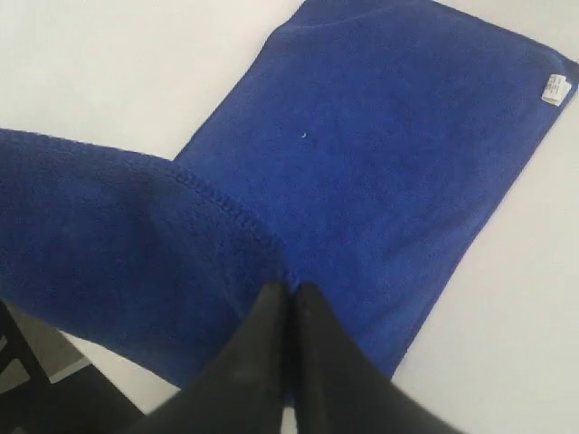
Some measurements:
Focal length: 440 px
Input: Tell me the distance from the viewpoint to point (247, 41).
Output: 51.1 centimetres.
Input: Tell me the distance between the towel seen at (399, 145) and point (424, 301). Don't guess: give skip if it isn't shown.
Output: 14.6 centimetres.
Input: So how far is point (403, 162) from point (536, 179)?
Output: 11.7 centimetres.
